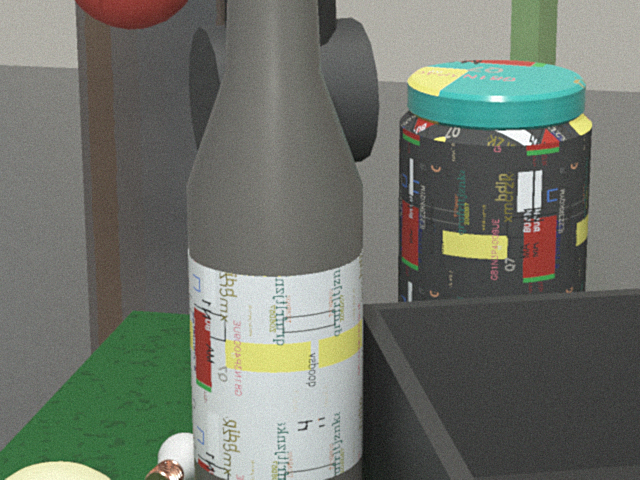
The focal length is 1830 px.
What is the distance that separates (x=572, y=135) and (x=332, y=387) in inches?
8.15

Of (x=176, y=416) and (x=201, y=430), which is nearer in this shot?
(x=201, y=430)

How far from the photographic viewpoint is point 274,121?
1.950ft

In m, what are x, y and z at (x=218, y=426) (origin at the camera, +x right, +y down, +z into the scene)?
(-0.035, 0.064, 0.624)

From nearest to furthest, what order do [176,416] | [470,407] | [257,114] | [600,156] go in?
[257,114] < [470,407] < [176,416] < [600,156]

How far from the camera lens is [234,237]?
0.599 m

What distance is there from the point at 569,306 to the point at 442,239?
94 mm

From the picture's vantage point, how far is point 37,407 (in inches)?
116.90

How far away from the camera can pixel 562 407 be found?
71.3 centimetres

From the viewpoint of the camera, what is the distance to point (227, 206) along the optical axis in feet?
1.958

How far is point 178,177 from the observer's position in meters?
2.460

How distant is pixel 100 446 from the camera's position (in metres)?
0.753

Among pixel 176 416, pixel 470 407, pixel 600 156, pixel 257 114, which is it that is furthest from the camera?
pixel 600 156

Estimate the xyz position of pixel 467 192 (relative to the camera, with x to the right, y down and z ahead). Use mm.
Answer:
(62, -20, 768)

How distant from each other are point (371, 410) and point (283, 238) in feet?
0.343

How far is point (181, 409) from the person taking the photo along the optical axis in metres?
0.790

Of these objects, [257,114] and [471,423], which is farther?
[471,423]

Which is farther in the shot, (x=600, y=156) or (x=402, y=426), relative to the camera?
(x=600, y=156)

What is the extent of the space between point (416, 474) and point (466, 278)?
0.642 feet

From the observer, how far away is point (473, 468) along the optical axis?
0.714 meters

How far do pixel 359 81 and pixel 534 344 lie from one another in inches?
4.79

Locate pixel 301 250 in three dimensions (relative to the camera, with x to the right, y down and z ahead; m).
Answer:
(-0.006, 0.003, 0.599)

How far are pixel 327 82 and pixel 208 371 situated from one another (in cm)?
12.6
